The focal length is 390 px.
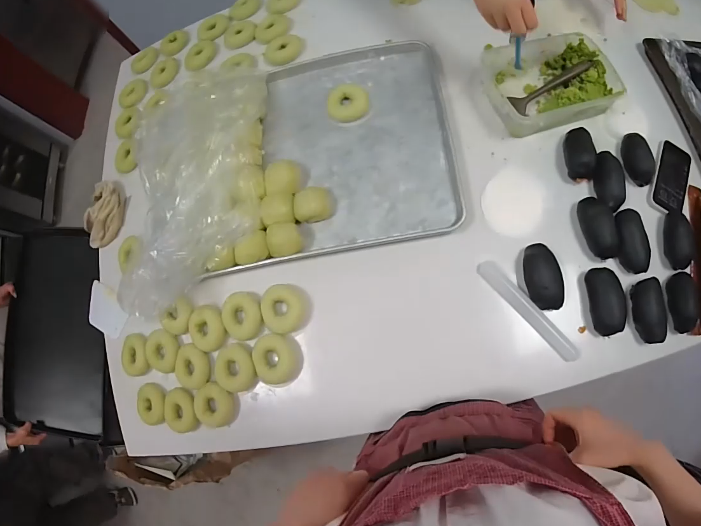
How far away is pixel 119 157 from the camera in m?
0.774

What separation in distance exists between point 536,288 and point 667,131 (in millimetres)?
475

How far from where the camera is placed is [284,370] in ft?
2.090

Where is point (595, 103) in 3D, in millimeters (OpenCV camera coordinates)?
(416, -297, 552)

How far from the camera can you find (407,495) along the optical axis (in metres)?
0.268

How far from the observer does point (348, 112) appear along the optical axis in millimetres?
702

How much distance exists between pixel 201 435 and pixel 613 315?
76.2 cm

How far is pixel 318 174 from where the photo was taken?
703mm

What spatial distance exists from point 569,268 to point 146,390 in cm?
81.7

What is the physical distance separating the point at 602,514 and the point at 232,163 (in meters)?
0.706

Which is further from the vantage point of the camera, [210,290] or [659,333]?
[210,290]

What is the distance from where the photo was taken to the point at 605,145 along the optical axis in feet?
1.951

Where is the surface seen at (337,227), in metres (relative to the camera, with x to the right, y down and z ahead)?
(-0.023, -0.061, 0.676)

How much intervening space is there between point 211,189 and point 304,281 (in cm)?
23.3

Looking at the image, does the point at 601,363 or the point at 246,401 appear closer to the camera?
the point at 601,363

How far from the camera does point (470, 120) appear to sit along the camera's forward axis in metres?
0.659

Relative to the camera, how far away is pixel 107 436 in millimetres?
803

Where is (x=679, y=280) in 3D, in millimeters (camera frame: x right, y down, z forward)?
(584, 19, 519)

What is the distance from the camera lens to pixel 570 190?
603 millimetres

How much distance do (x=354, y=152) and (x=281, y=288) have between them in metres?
0.274
